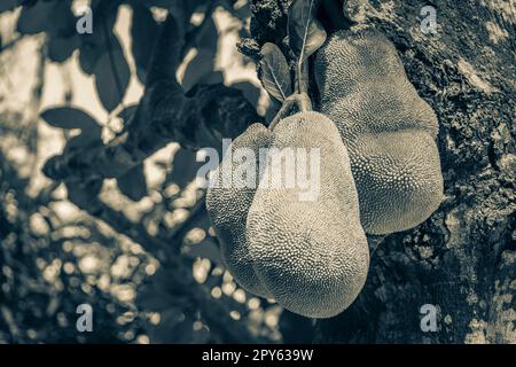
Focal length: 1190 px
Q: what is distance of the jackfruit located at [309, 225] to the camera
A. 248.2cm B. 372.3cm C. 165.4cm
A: C
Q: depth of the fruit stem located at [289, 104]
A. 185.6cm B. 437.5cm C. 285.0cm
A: A
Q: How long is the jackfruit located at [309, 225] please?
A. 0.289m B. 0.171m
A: A
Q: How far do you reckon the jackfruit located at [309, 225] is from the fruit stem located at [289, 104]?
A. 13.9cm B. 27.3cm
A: B
